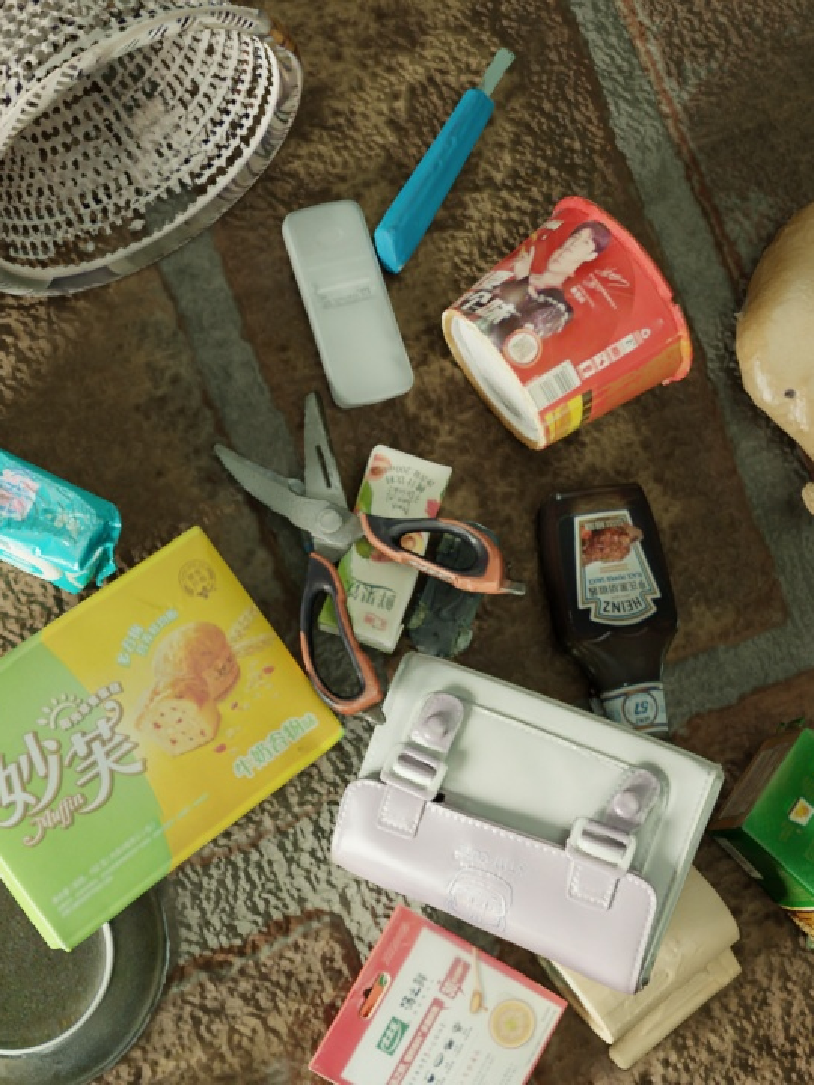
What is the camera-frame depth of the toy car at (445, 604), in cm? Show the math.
Edges: (464, 542), (434, 655)
Actual size across the view ≈ 7.6 cm
Size in the image = √((464 - 434)² + (655 - 542)²) = 117 px
Focal length ≈ 1380 px
Depth = focal length · actual size / size in the image = 1380 · 7.6 / 117 = 89.6 cm
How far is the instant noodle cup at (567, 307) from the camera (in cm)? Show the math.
Edges: (484, 402), (653, 260)
Actual size across the view ≈ 14.0 cm
Size in the image = √((653 - 484)² + (402 - 260)²) = 221 px
Depth = focal length · actual size / size in the image = 1380 · 14.0 / 221 = 87.4 cm
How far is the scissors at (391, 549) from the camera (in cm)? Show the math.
Edges: (217, 446), (366, 711)
Actual size across the view ≈ 18.6 cm
Size in the image = √((366 - 217)² + (711 - 446)²) = 304 px
Depth = focal length · actual size / size in the image = 1380 · 18.6 / 304 = 84.4 cm
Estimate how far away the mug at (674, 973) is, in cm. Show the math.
Edges: (581, 1018), (728, 907)
Actual size across the view ≈ 11.6 cm
Size in the image = √((728 - 581)² + (1018 - 907)²) = 184 px
Depth = focal length · actual size / size in the image = 1380 · 11.6 / 184 = 87.0 cm
